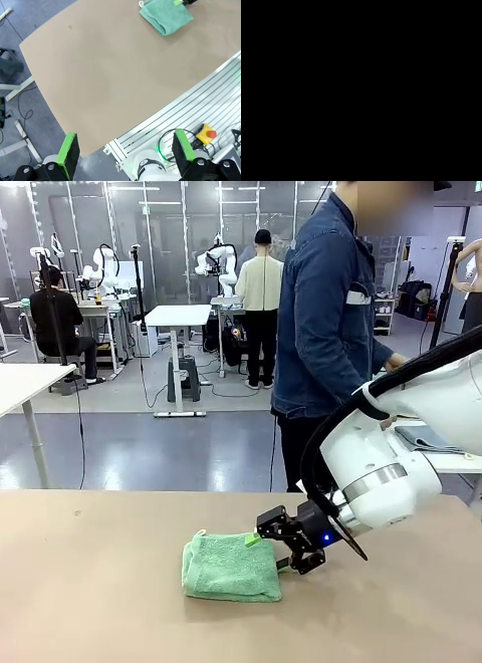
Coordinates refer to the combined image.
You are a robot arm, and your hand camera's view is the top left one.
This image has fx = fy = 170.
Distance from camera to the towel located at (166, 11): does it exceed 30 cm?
yes

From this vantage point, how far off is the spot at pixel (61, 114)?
roughly 67 cm

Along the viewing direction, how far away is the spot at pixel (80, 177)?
roughly 156 cm

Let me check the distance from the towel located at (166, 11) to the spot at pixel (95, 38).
roughly 32 cm

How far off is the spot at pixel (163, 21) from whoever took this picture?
roughly 64 cm

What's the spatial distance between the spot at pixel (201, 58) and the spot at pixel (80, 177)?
roughly 157 cm

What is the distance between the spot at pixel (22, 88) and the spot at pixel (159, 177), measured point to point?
roughly 158 cm

